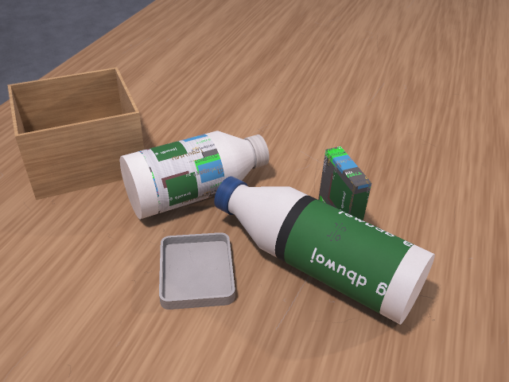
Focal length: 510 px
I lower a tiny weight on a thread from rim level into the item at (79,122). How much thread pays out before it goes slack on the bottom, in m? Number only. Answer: 0.07
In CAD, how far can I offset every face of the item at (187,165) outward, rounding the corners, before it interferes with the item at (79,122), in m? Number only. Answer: 0.02
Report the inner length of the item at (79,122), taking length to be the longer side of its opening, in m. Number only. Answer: 0.10
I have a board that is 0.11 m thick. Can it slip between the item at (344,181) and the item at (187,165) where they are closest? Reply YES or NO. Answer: NO.
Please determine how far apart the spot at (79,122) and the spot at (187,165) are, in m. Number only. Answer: 0.17
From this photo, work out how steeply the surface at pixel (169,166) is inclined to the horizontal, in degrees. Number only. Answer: 34
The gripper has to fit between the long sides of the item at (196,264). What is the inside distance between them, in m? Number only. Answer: 0.05
